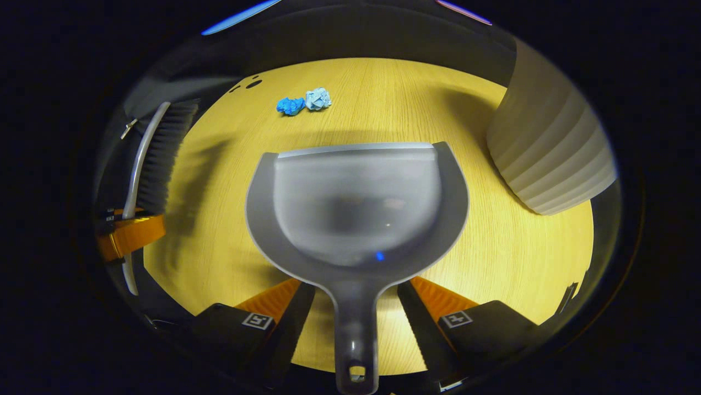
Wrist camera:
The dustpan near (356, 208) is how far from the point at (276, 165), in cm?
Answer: About 10 centimetres.
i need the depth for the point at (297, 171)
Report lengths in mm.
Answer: 176 millimetres, roughly.
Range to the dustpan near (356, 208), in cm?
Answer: Close to 16 centimetres.
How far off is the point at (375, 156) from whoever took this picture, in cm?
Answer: It's roughly 17 centimetres from the lens.
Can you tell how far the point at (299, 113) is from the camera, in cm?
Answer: That's 24 centimetres.
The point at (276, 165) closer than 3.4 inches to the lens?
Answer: no
